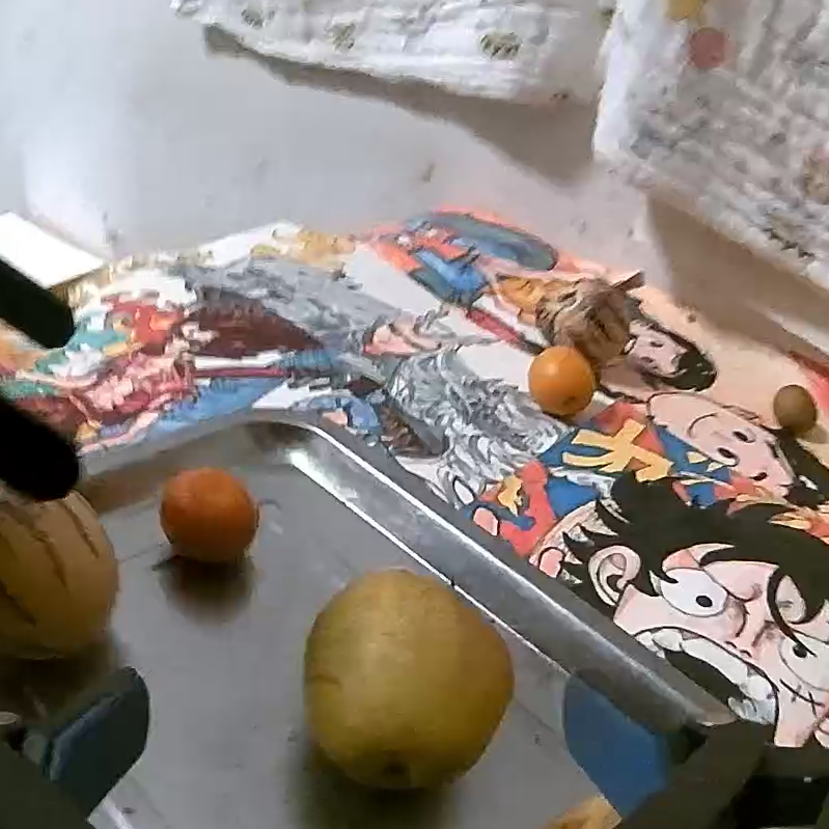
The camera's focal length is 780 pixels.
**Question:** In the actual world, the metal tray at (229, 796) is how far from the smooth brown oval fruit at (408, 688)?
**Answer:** around 6 cm

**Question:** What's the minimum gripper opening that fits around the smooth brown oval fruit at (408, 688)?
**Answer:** around 6 cm

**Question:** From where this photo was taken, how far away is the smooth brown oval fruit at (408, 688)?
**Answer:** around 18 cm

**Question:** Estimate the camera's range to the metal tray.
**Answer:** around 20 cm

